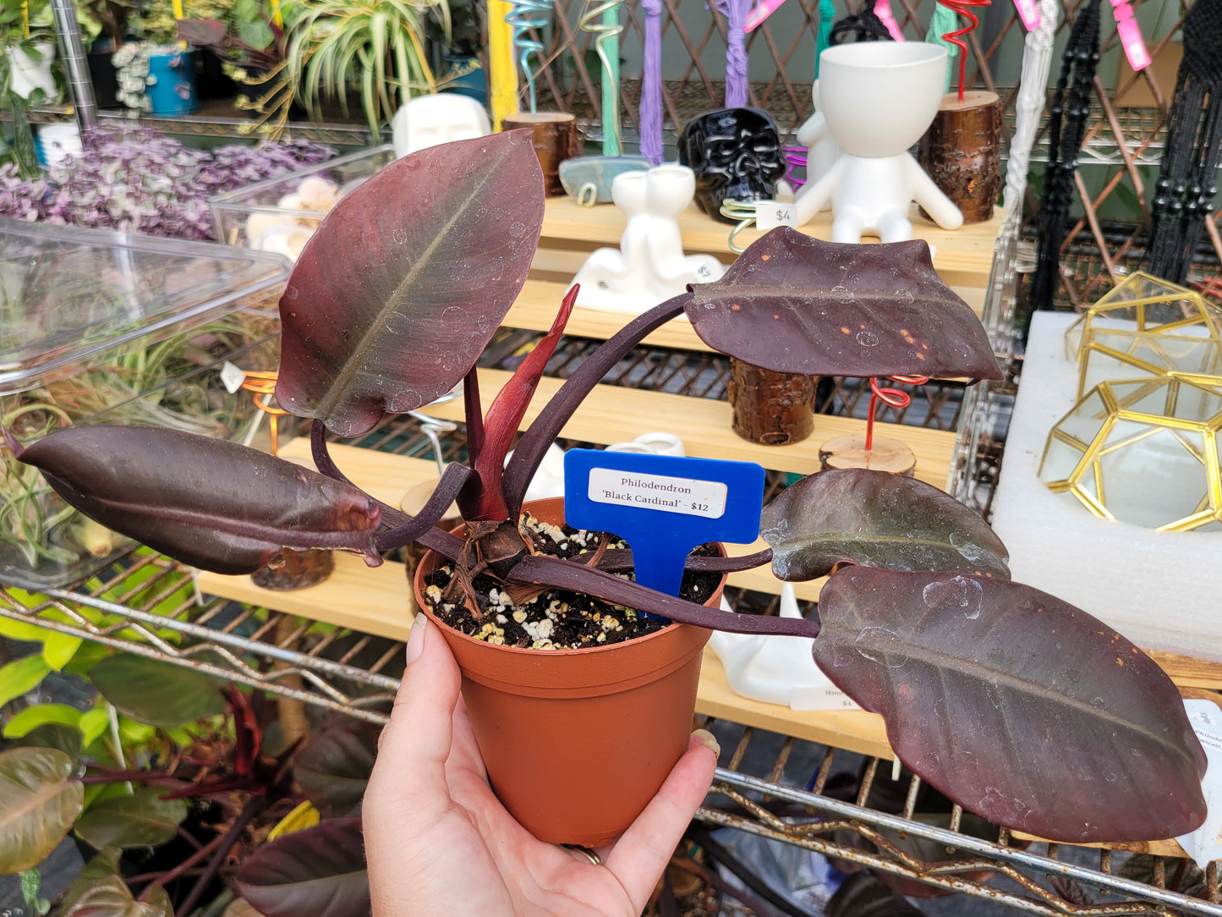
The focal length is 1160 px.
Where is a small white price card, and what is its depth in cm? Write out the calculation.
Position in the image: (658, 491)
Endpoints: (590, 483), (725, 502)
Size in pixels = √((725 − 590)² + (502 − 483)²) = 136 px
True size ≈ 5.1 cm
Distance = focal length × true size ÷ size in pixels = 1160 × 5.1 ÷ 136 = 43.5 cm
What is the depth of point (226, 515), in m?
0.397
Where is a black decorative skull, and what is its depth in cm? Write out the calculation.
Position in the image: (732, 156)
Endpoints: (731, 109), (732, 222)
Size in pixels = √((732 − 731)² + (222 − 109)²) = 113 px
True size ≈ 7.7 cm
Distance = focal length × true size ÷ size in pixels = 1160 × 7.7 ÷ 113 = 79.0 cm
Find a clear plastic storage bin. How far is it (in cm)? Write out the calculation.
Position in the image: (291, 202)
Endpoints: (217, 236), (394, 153)
Size in pixels = √((394 − 217)² + (236 − 153)²) = 195 px
True size ≈ 15.2 cm
Distance = focal length × true size ÷ size in pixels = 1160 × 15.2 ÷ 195 = 90.4 cm
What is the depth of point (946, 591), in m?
0.412
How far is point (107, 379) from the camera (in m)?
0.674
